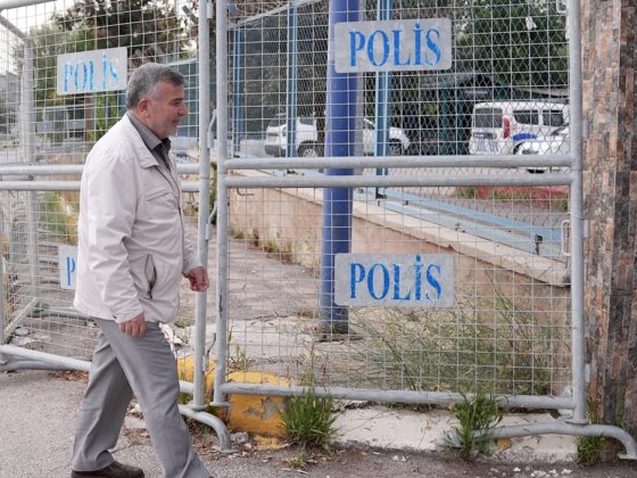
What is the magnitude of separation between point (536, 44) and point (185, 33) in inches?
87.6

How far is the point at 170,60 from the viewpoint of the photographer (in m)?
6.11

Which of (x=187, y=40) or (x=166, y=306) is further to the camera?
(x=187, y=40)

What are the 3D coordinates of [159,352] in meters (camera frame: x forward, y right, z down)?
(4.03, -0.71, 0.50)

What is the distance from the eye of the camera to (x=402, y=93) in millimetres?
5663

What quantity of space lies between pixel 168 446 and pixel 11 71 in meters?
3.67

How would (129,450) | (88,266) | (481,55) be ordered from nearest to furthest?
1. (88,266)
2. (129,450)
3. (481,55)

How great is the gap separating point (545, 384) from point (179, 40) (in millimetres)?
3051

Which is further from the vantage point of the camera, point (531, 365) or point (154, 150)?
point (531, 365)

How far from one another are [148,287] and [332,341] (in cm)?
183

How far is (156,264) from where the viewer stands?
401 centimetres

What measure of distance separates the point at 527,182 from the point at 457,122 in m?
0.84

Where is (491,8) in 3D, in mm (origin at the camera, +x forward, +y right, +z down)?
(4927, 943, -1252)

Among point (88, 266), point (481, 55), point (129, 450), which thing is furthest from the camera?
point (481, 55)

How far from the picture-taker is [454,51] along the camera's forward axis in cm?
510

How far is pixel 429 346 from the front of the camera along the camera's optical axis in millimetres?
5066

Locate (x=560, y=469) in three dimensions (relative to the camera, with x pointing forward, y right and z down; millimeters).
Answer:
(4643, 1238, 1180)

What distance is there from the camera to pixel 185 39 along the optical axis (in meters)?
5.62

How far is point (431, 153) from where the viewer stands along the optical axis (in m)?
6.51

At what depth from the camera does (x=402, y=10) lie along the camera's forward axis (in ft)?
17.8

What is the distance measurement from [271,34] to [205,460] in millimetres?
4316

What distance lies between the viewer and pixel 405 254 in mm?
4721

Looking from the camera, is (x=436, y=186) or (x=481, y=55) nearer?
(x=436, y=186)
